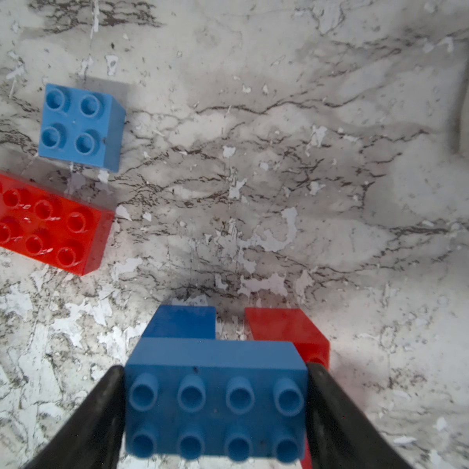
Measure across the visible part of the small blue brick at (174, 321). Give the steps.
True size: about 3.1 cm
Edge pixels: (150, 321), (215, 322)
Size in pixels = sqrt((215 - 150)^2 + (322 - 321)^2) = 65 px
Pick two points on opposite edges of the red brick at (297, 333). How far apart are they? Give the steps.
True size: about 4.5 cm
Edge pixels: (245, 310), (330, 348)
Size in pixels = sqrt((330 - 245)^2 + (348 - 310)^2) = 93 px
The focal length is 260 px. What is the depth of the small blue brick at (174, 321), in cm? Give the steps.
Distance from the camera = focal length * true size / size in pixels = 260 * 3.1 / 65 = 12.4 cm
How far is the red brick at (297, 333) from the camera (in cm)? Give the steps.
Distance from the camera = focal length * true size / size in pixels = 260 * 4.5 / 93 = 12.6 cm
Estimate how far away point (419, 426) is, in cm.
15.0
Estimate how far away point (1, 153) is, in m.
0.144
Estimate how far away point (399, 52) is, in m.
0.138
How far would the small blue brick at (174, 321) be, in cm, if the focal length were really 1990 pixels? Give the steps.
Distance from the camera = focal length * true size / size in pixels = 1990 * 3.1 / 65 = 94.9 cm
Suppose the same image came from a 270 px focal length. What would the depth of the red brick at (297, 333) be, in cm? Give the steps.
Distance from the camera = focal length * true size / size in pixels = 270 * 4.5 / 93 = 13.1 cm
